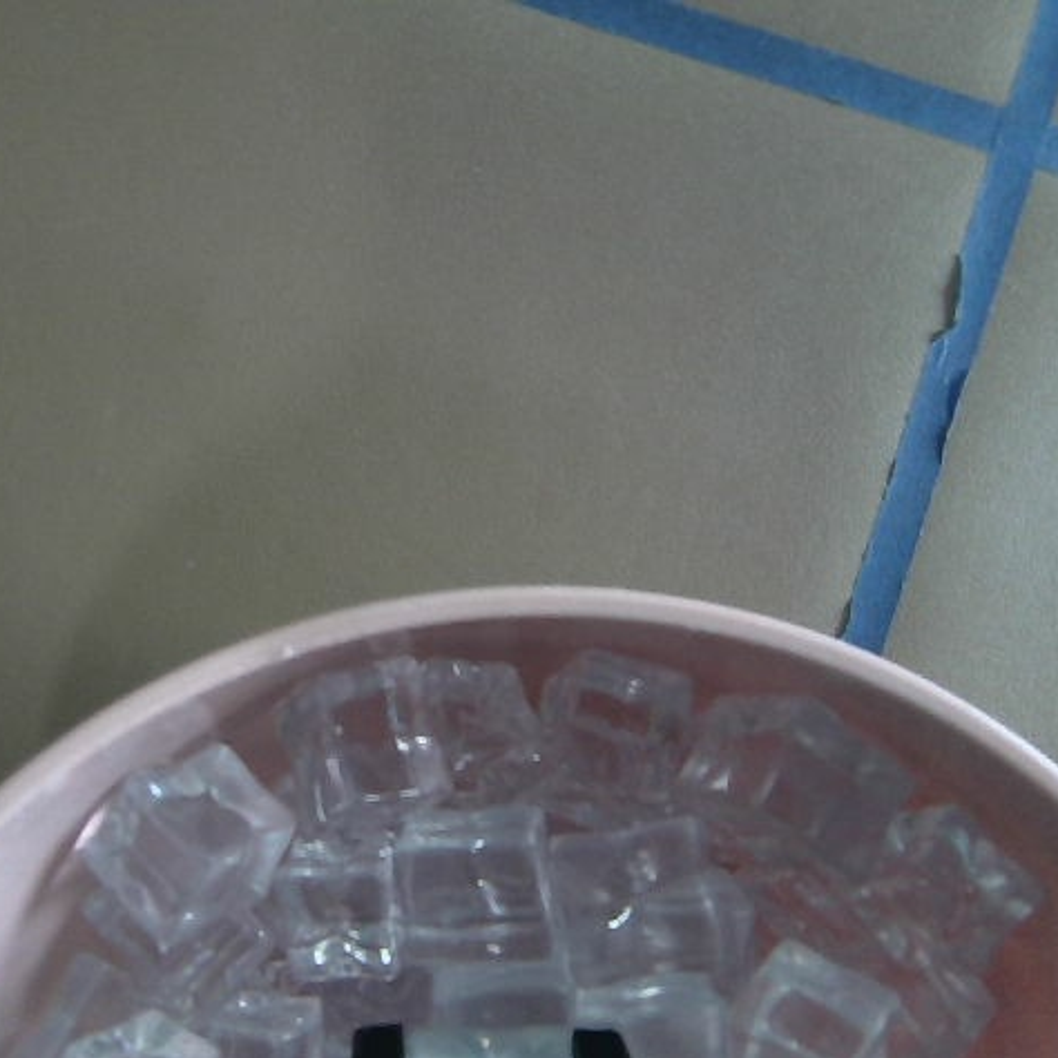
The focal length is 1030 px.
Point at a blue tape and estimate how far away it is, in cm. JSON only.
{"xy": [1018, 139], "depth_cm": 22.3}
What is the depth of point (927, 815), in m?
0.154
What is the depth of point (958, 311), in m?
0.224
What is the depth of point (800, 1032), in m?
0.165
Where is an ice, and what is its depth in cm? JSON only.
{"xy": [186, 842], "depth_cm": 16.4}
